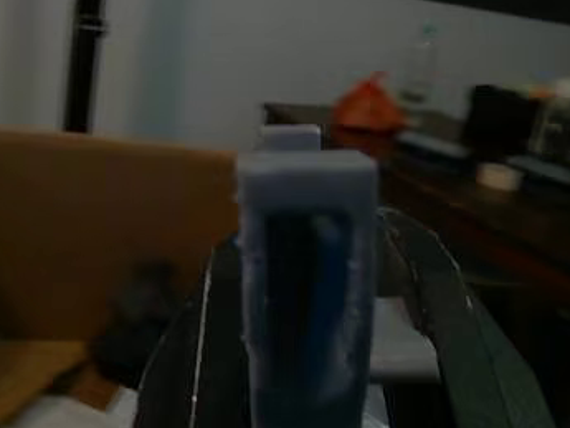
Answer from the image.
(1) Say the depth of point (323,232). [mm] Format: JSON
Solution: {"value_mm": 65}
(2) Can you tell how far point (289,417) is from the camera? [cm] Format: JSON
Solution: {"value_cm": 7.1}
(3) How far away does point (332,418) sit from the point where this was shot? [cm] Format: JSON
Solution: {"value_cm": 7.1}
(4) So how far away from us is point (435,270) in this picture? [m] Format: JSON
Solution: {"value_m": 0.085}
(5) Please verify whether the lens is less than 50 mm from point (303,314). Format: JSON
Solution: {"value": false}
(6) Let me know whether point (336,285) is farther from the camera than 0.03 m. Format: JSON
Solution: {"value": true}
